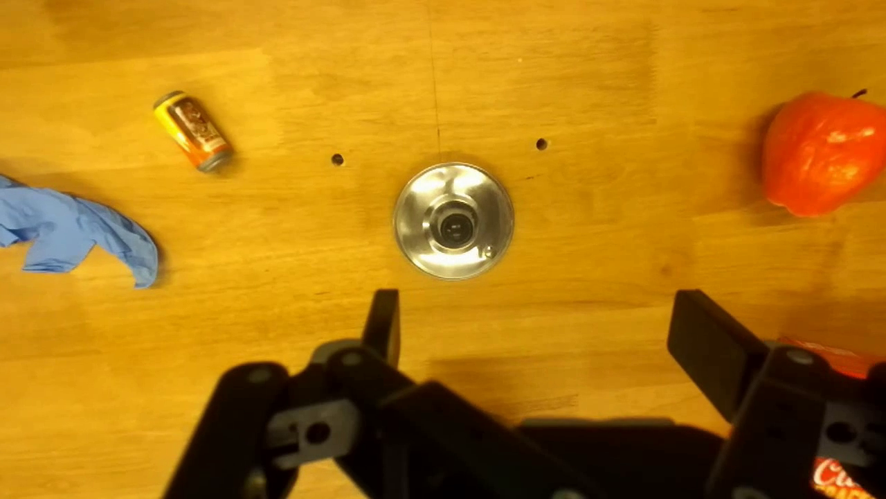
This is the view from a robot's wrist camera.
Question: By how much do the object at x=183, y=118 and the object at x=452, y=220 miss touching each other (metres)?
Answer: Approximately 0.125 metres

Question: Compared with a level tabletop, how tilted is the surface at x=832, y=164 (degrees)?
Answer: Approximately 23 deg

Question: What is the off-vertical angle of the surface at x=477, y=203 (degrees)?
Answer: Approximately 75 deg

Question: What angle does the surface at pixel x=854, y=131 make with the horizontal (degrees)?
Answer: Approximately 20 deg

